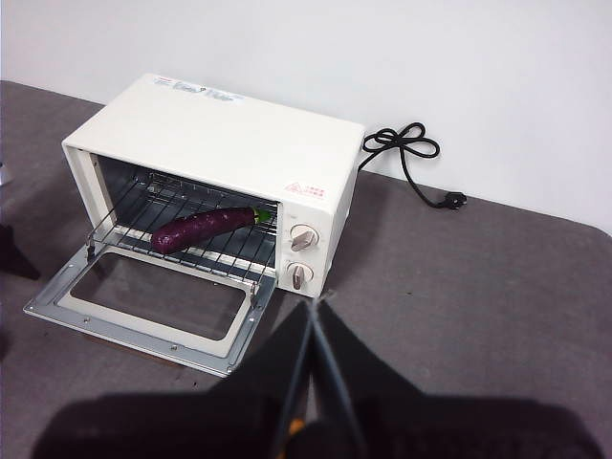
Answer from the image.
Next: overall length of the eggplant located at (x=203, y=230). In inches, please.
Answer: I make the eggplant located at (x=203, y=230) about 7.0 in.
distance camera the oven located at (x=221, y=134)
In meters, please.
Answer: It's 0.597 m away.
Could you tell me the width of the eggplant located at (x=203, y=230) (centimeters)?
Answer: 3.7 cm
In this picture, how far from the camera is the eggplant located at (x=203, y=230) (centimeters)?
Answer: Maybe 59.3 cm.
